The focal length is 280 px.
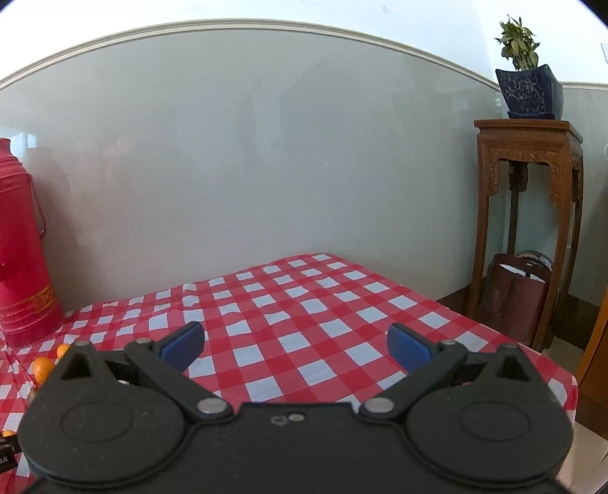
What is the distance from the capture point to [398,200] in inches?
27.18

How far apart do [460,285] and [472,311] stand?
0.12 meters

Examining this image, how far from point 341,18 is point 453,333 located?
0.73m

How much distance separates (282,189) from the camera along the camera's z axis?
570mm

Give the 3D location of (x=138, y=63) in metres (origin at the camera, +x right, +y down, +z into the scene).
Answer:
(-0.309, -0.381, 0.391)

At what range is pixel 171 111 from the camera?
17.60 inches

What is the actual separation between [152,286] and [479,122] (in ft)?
3.01

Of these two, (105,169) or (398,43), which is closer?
(105,169)

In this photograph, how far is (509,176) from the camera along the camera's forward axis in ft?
2.51

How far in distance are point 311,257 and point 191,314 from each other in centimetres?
29.9

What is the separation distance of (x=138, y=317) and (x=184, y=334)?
35.6cm

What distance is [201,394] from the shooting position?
6.1cm

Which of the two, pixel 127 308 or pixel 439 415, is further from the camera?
pixel 127 308

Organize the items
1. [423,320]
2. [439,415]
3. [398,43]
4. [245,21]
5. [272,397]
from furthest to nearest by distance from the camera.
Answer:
[398,43]
[245,21]
[423,320]
[272,397]
[439,415]

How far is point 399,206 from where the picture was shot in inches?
27.37

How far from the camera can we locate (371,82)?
1.914 feet

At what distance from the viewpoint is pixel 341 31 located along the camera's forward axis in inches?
20.40

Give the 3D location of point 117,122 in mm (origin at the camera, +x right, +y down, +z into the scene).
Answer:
(-336, -257, 410)

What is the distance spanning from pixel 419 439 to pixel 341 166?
61.7 centimetres

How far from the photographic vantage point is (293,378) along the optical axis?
0.26 m

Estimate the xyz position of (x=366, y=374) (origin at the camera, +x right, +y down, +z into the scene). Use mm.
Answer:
(67, 111, 249)

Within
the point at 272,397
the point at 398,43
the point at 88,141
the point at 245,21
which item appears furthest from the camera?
the point at 398,43
